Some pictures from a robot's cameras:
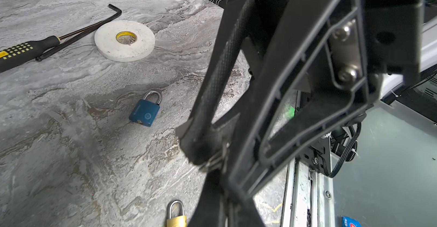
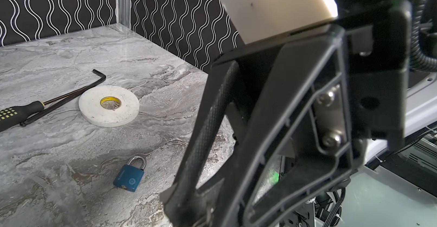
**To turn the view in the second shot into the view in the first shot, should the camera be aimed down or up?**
down

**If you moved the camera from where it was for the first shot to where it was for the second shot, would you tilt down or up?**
up

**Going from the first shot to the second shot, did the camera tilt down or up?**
up

